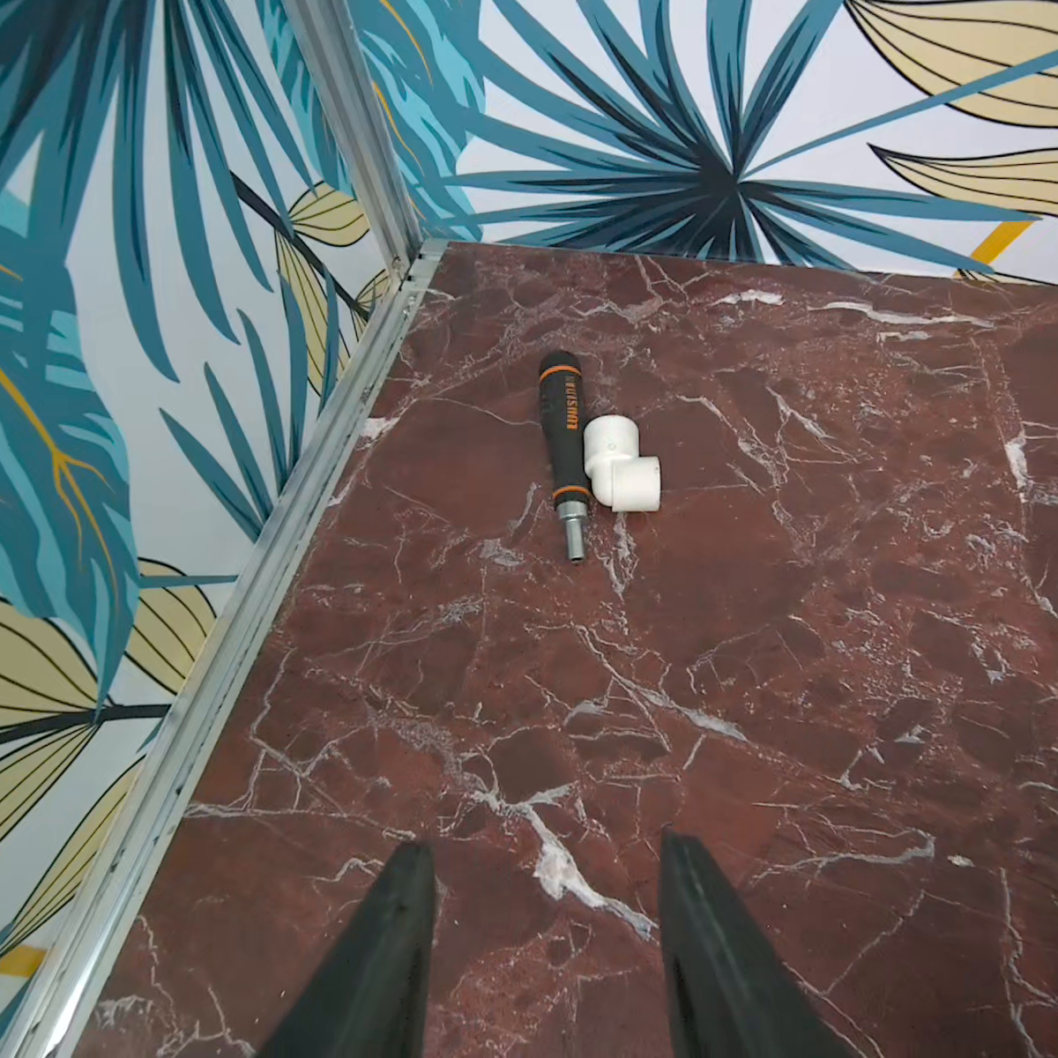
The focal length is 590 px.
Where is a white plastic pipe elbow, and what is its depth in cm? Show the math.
Position in the image: (621, 472)
Edge pixels: (619, 415), (624, 511)
Apparent size = sqrt((624 - 619)^2 + (511 - 415)^2) = 96 px
Real size ≈ 6.2 cm
Distance from the camera = focal length * real size / apparent size = 590 * 6.2 / 96 = 38.1 cm
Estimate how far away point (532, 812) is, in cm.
33.0
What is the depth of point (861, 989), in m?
0.278
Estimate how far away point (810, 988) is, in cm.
28.0
